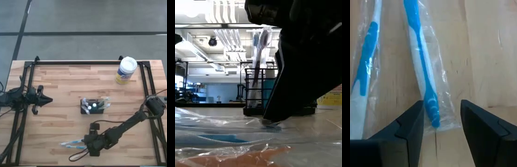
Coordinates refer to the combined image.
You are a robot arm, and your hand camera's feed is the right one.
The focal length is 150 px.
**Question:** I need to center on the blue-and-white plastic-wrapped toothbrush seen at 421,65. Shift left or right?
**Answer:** left

